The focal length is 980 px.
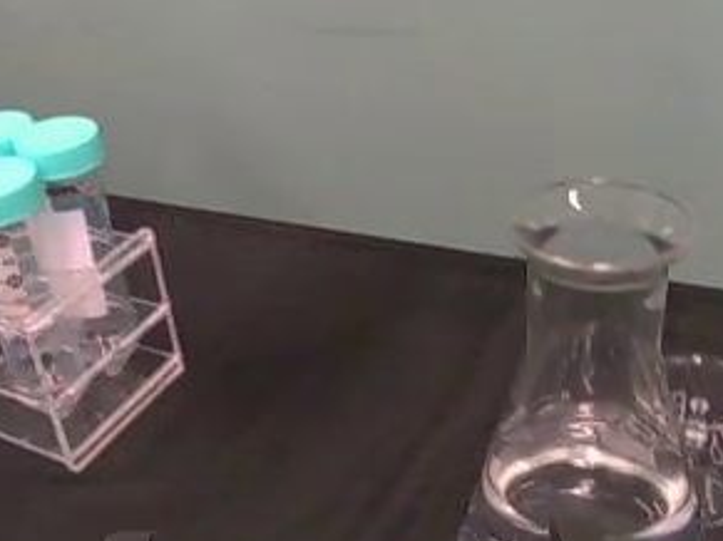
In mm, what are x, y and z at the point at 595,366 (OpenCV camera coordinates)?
(59, 24, 254)

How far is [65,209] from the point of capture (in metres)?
0.386

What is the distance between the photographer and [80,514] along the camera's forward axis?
382 mm

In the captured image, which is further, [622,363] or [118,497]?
[118,497]

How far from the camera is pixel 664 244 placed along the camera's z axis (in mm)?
237

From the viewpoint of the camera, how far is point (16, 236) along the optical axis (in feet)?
1.178

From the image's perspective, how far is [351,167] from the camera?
988mm

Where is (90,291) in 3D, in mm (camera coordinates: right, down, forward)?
(-111, 8, 398)

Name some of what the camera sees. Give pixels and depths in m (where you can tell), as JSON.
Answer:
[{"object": "flask", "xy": [592, 477], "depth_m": 0.264}, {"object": "beaker", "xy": [719, 430]}]

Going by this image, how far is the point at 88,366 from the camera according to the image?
1.333ft

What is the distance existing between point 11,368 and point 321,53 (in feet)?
1.937

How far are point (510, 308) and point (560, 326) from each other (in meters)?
0.222

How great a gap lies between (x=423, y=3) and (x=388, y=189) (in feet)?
0.671

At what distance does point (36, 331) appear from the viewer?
36.6 cm

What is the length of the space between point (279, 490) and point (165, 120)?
731mm

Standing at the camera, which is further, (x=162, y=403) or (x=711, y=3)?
(x=711, y=3)

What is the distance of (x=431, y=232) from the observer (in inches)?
39.19

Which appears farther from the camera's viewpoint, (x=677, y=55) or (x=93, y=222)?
(x=677, y=55)
